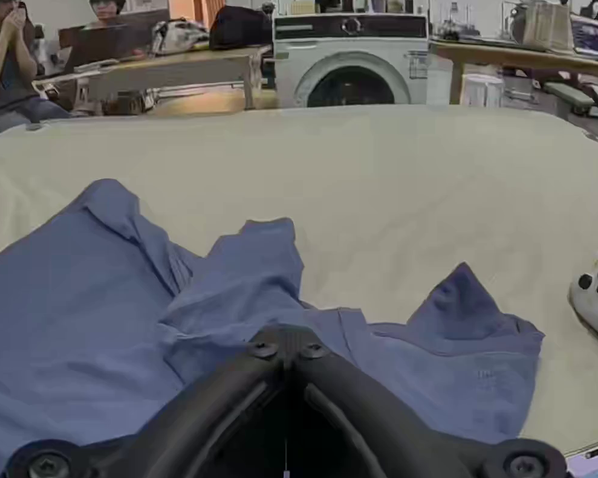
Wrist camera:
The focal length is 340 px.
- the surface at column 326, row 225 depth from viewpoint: 16.0 in
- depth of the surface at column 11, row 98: 46.9 in
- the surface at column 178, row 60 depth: 40.1 in
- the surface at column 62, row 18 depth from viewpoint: 146.2 in
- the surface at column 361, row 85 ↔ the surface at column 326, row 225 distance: 39.6 in
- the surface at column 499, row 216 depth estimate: 15.7 in
